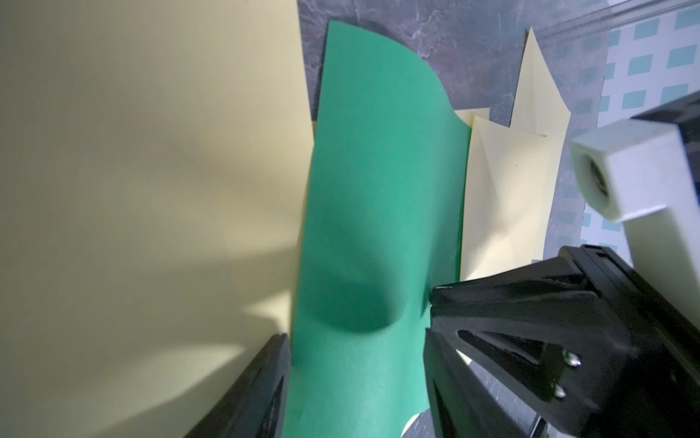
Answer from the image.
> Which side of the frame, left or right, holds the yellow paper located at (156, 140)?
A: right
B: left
B
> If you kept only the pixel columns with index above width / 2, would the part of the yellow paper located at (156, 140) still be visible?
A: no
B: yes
A
